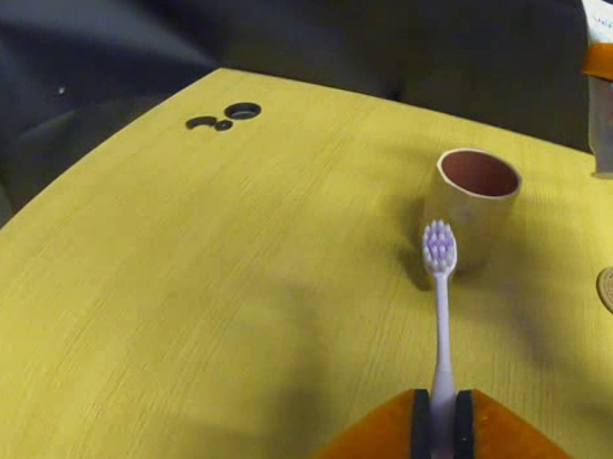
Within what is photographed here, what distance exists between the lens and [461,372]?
0.29m

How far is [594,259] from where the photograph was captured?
1.228 feet

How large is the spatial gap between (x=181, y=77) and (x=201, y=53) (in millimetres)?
56

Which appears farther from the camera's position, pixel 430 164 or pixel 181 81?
pixel 181 81

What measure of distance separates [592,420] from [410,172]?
371 millimetres

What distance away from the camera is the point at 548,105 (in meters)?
0.49

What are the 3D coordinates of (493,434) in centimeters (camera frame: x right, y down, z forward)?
(4.8, 6.8, 9.7)

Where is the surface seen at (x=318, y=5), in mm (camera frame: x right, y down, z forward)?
(-8, -347, 507)

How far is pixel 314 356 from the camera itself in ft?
1.01

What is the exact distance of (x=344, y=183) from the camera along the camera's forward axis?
472 millimetres

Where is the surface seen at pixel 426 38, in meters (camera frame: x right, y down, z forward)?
(0.144, -0.294, 0.491)

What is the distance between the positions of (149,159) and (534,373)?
1.637 ft

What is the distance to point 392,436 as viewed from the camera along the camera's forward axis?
0.345 feet

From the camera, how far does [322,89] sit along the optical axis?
0.66 meters

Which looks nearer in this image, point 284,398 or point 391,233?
point 284,398

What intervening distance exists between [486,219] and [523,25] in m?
0.32

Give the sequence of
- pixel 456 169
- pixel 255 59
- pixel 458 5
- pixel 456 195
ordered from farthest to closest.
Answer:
1. pixel 255 59
2. pixel 458 5
3. pixel 456 169
4. pixel 456 195

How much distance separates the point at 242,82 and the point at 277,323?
1.665 feet

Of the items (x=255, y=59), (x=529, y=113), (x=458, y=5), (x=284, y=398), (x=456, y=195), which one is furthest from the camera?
(x=255, y=59)

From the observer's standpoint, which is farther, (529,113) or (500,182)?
(529,113)

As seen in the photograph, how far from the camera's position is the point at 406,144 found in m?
0.54

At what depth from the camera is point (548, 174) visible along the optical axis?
19.41 inches

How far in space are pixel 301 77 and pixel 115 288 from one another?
470mm
